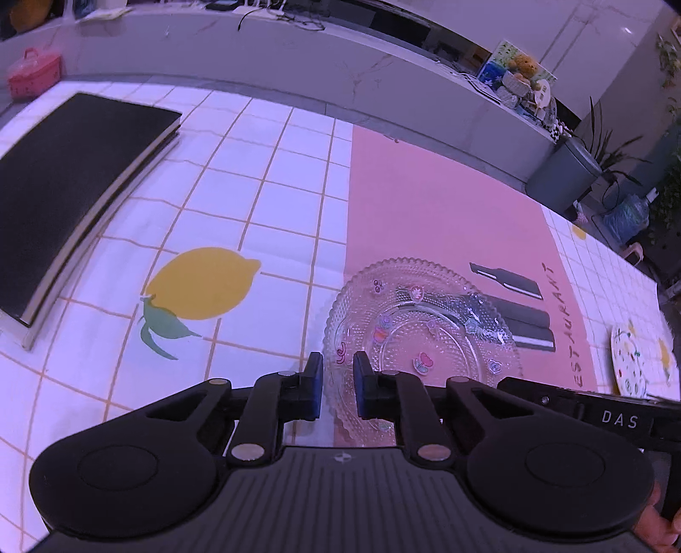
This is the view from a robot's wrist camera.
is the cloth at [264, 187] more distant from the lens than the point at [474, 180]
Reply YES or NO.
NO
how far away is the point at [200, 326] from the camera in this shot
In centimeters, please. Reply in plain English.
The distance between the lens and the point at [200, 326] is 15.8 cm.
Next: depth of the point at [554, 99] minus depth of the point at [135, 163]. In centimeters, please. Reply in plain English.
The camera's distance to the point at [554, 99] is greater than its distance to the point at [135, 163] by 100.0 cm.
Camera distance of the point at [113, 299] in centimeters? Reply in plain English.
The distance from the camera to the point at [113, 299] comes out to 14.5 cm.
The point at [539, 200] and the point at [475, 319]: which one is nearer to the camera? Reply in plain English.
Out of the point at [539, 200] and the point at [475, 319], closest to the camera is the point at [475, 319].
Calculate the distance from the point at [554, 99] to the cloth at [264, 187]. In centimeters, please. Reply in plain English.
The distance of the point at [554, 99] from the cloth at [264, 187] is about 176.2 cm.
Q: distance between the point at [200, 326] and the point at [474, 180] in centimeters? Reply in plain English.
The point at [474, 180] lies at a distance from the point at [200, 326] of about 33.5 cm.
